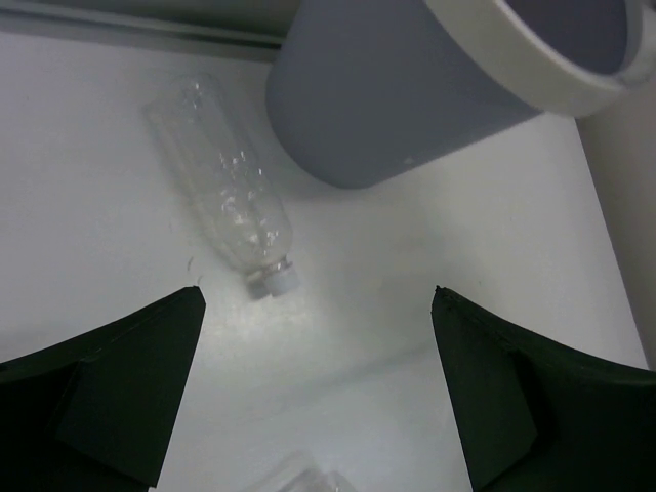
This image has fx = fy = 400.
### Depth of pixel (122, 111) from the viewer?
Roughly 36.8 cm

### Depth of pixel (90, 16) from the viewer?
Roughly 37.8 cm

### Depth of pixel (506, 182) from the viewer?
Roughly 62.6 cm

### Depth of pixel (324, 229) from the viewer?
Roughly 44.7 cm

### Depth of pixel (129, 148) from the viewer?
Roughly 36.4 cm

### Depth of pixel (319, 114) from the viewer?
Roughly 36.6 cm

